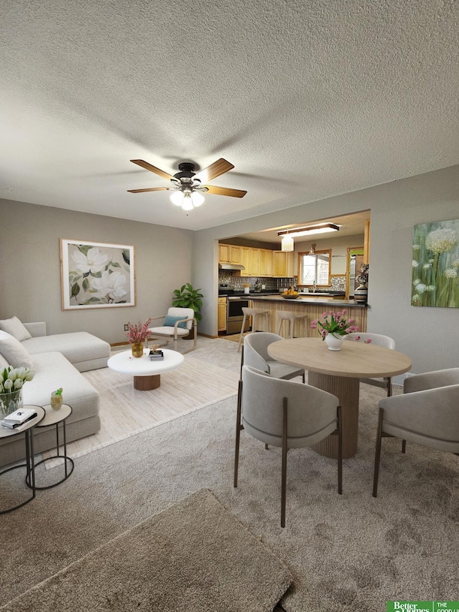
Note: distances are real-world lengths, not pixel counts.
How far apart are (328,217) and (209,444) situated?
3510mm

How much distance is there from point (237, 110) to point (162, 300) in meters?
4.70

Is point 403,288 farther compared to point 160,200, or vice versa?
point 160,200

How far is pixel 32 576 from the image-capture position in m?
1.20

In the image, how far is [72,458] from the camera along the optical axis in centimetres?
199

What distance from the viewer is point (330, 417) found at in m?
1.58

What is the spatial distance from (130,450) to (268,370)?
49.4 inches

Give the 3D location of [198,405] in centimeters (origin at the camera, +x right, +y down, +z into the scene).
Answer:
(-32, 104, 284)

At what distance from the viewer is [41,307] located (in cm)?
466

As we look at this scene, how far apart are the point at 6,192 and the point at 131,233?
6.82 ft

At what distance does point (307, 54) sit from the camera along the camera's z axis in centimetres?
147

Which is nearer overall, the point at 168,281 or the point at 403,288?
the point at 403,288

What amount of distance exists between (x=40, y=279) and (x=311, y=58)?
16.2 feet

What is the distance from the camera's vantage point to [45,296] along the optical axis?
4.68 metres

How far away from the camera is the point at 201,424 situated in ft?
8.12

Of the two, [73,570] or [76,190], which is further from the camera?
[76,190]

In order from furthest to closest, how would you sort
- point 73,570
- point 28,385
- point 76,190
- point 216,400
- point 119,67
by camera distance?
point 76,190, point 216,400, point 28,385, point 119,67, point 73,570

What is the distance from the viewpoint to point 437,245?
9.93 ft

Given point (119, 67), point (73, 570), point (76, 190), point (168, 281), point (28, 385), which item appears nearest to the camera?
point (73, 570)

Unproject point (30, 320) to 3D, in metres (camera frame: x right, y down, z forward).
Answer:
(-3.37, 0.24, 4.57)

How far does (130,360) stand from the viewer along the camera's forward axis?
3179mm

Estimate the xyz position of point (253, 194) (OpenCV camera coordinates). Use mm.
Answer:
(355, -1647, 3974)

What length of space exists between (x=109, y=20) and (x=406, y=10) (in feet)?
4.60
